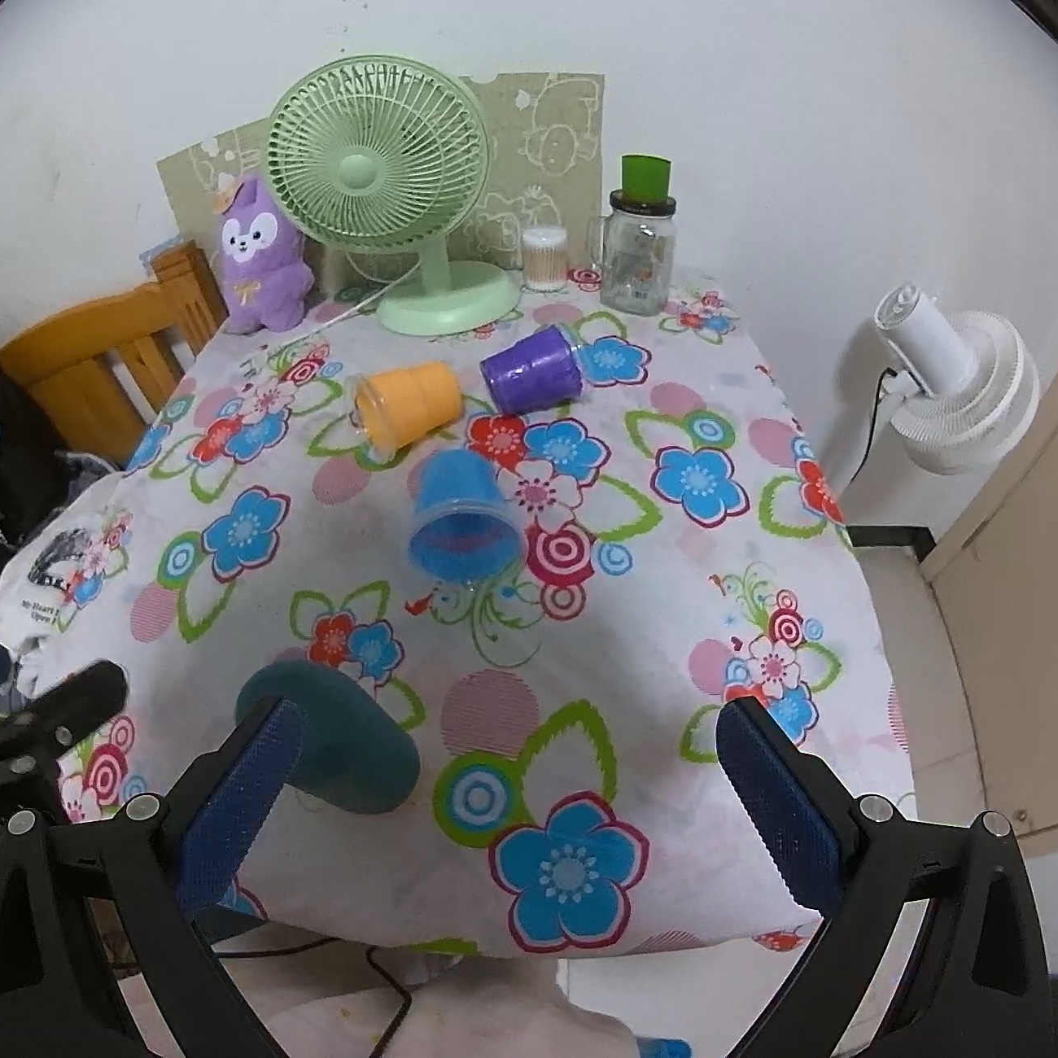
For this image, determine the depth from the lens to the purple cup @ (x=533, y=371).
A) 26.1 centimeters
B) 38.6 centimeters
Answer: B
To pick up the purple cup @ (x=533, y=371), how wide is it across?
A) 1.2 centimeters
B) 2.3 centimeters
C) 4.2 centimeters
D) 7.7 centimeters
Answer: D
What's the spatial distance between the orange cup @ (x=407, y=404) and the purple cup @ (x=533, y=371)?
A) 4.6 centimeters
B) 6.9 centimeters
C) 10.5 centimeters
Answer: C
